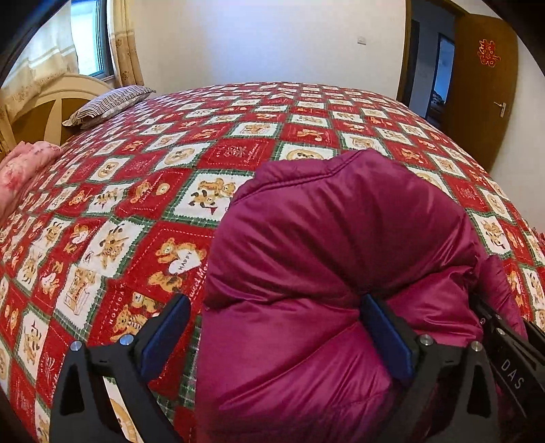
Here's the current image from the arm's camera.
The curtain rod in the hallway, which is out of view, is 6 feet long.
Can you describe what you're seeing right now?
My gripper is at a puffy magenta jacket on a bed with a red and white checked teddy bear cover, with pillows to the left and an open door at the back right.
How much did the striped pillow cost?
I can't tell the striped pillow's price from a photo.
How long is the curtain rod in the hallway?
6 feet.
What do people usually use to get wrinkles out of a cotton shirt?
A clothes iron.
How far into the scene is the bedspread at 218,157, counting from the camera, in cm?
27.1cm
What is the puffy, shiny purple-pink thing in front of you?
A puffer jacket.
